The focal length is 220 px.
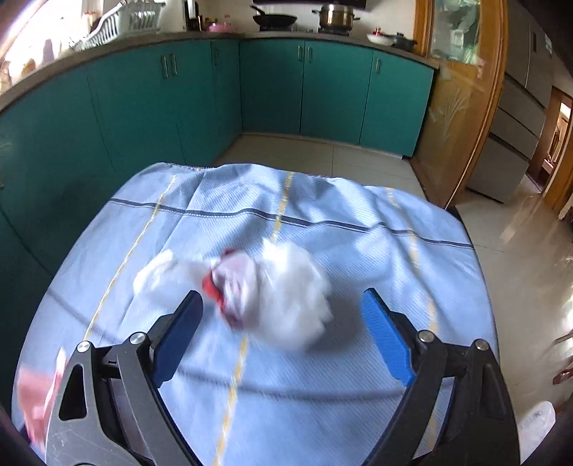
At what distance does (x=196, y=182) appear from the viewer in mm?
269

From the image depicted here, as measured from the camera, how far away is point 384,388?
0.399 ft

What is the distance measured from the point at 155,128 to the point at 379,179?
3.919 ft

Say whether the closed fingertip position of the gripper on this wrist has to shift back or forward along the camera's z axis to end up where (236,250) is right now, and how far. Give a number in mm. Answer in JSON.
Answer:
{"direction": "forward", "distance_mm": 75}

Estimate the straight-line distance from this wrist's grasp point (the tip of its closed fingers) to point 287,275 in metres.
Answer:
0.01

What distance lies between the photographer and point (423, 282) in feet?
0.59

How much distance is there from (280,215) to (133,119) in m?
0.68

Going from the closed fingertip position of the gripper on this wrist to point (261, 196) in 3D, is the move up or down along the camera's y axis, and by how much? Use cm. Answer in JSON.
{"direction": "up", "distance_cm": 7.6}

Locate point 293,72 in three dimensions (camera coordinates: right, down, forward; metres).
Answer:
(0.061, -1.018, 1.134)

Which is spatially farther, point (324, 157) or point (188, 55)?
point (324, 157)

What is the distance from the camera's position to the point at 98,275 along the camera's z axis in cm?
17.9

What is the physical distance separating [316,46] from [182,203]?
1.35 meters

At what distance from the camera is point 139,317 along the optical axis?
0.15 m

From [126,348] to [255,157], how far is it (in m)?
1.36

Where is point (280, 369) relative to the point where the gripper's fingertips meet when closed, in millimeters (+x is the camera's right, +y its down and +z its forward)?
(-4, 63, 9)

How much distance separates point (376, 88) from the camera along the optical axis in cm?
108.8

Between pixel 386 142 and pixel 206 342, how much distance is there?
1607mm

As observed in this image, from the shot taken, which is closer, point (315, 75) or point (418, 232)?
point (418, 232)

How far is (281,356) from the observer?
145 mm

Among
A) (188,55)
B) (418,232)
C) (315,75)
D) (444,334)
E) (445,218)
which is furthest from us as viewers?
(315,75)

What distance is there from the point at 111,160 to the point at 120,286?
1.844ft

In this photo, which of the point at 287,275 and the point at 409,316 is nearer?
the point at 287,275

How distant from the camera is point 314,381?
0.13m

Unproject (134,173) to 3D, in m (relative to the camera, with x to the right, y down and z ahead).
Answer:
(-0.518, -0.205, 0.619)

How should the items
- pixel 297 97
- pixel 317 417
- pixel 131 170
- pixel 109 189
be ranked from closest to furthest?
pixel 317 417 < pixel 109 189 < pixel 131 170 < pixel 297 97

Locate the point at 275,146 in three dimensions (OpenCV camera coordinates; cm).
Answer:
(-5.7, -58.7, 142.3)

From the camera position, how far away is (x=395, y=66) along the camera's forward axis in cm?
94.5
